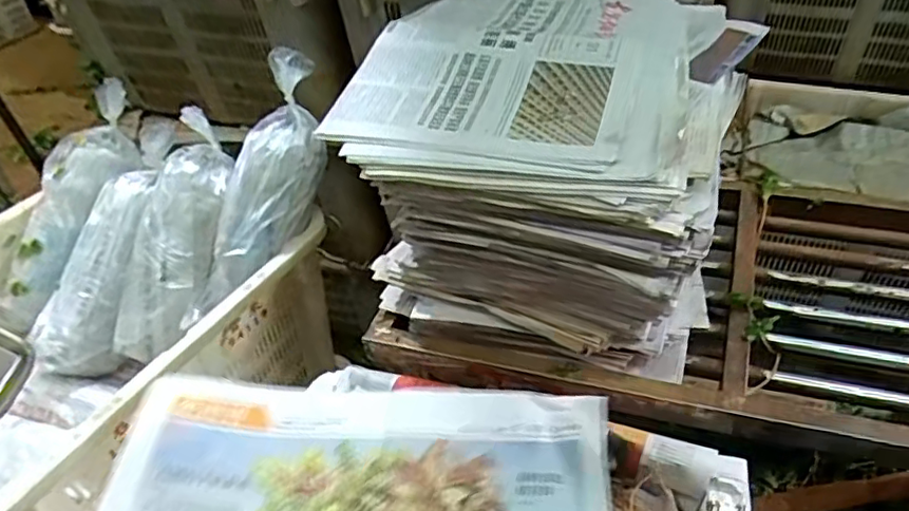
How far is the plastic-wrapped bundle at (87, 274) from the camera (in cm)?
94.5
